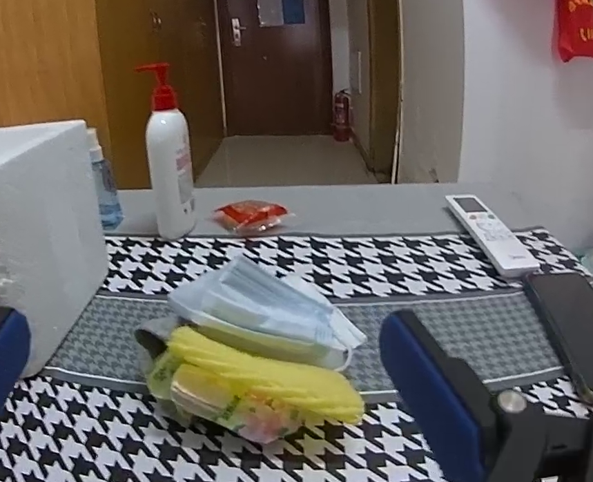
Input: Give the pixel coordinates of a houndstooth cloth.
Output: column 273, row 480
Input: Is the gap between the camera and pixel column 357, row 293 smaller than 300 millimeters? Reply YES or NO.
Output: NO.
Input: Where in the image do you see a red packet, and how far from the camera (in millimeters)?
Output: column 250, row 215, 484 millimeters
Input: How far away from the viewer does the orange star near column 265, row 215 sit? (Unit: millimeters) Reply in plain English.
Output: I can't see the orange star here.
